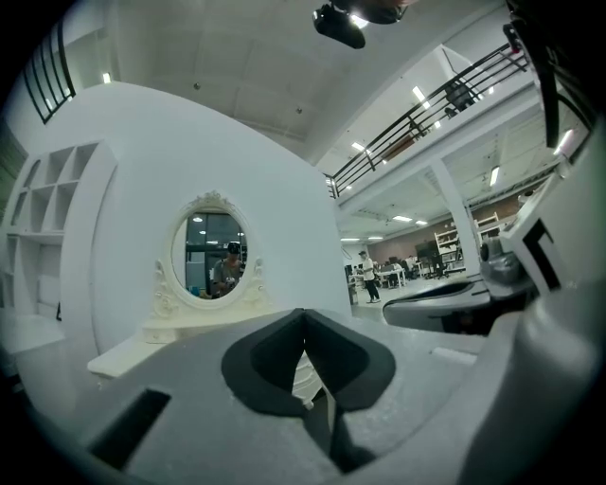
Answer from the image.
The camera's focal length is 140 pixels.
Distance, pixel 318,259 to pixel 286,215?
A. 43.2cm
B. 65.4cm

A

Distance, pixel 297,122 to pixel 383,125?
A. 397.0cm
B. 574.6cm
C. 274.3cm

C

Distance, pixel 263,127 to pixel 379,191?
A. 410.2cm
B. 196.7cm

A

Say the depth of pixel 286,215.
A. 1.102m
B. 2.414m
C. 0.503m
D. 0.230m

A

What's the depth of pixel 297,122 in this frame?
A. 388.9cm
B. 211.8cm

A

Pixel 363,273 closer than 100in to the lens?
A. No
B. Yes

A

